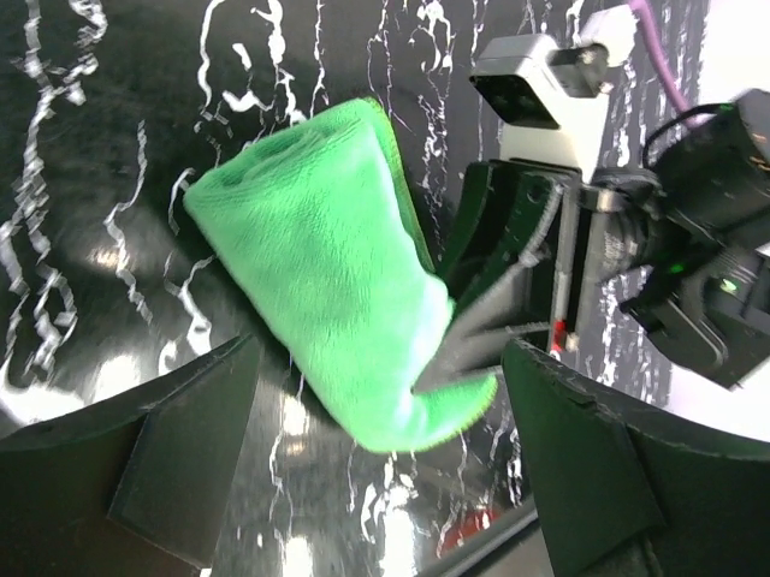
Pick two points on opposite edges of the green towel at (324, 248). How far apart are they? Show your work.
Real size ≈ 16.6 cm
Edges: (274, 135), (414, 450)
Size in pixels = sqrt((414 - 274)^2 + (450 - 135)^2) = 345 px
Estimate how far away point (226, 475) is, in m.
0.119
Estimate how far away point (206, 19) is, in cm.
20.1
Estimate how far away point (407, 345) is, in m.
0.210
